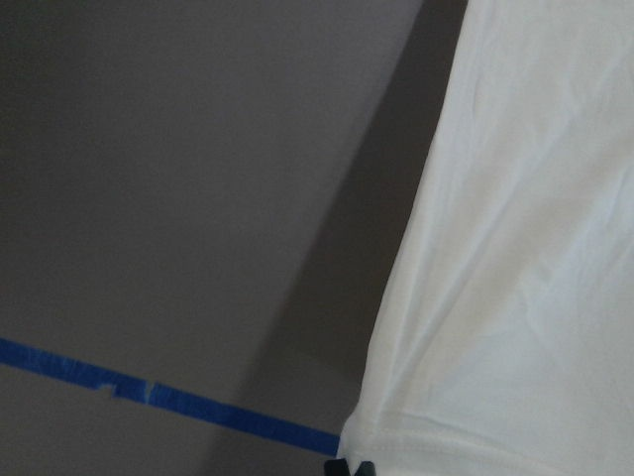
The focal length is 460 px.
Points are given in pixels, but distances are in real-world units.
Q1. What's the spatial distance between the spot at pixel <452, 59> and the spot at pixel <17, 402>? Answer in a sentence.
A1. It's about 24.0cm.

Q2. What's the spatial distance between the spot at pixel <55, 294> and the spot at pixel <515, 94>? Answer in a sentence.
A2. It's about 22.5cm.

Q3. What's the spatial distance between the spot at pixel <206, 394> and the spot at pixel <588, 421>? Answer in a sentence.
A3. It's about 19.5cm.

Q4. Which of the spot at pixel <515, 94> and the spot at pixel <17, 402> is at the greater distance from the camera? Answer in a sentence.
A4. The spot at pixel <515, 94> is more distant.

